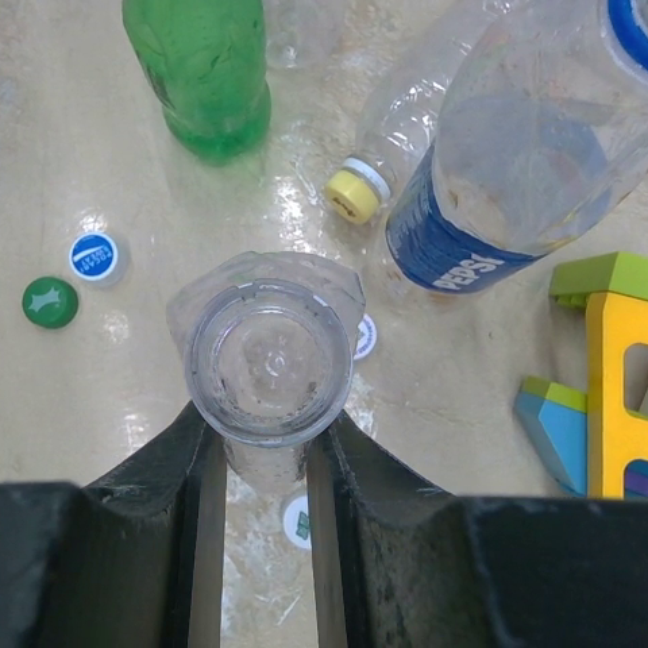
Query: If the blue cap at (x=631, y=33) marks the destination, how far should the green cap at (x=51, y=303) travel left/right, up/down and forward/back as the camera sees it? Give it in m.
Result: right 0.194 metres / up 0.039 metres / back 0.206 metres
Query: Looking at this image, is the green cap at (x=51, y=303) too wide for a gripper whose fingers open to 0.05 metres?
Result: nope
